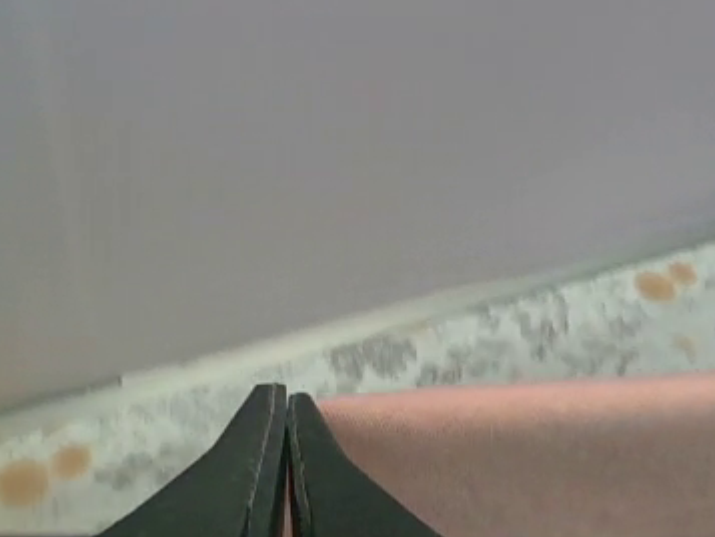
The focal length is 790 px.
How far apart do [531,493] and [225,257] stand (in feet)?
1.417

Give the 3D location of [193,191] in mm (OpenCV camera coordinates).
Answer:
(-111, -52, 526)

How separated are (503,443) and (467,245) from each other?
0.550m

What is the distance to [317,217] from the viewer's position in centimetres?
60.3

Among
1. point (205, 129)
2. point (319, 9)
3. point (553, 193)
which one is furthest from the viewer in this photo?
point (553, 193)

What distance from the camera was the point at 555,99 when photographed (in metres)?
0.615

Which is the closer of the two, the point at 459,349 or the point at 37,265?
the point at 37,265

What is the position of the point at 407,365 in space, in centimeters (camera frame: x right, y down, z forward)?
(4.3, 8.6, 69.7)

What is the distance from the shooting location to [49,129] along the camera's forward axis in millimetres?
439

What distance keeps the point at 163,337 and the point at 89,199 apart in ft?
0.583

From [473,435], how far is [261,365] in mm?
509

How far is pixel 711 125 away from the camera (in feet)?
2.423

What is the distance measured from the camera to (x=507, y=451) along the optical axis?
7.18 inches

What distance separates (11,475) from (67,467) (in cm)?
4.2

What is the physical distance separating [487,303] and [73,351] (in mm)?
380

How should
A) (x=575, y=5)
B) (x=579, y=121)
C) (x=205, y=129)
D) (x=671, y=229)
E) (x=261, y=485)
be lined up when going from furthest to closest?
(x=671, y=229), (x=579, y=121), (x=575, y=5), (x=205, y=129), (x=261, y=485)

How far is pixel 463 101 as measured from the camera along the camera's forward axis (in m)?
0.571

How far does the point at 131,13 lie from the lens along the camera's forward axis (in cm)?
40.8

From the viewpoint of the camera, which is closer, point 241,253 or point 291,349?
point 241,253

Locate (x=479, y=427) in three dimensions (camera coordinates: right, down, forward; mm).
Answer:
(27, 36, 177)

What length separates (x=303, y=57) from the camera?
0.480m

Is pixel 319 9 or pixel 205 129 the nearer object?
pixel 319 9

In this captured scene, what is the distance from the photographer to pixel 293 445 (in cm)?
11.1
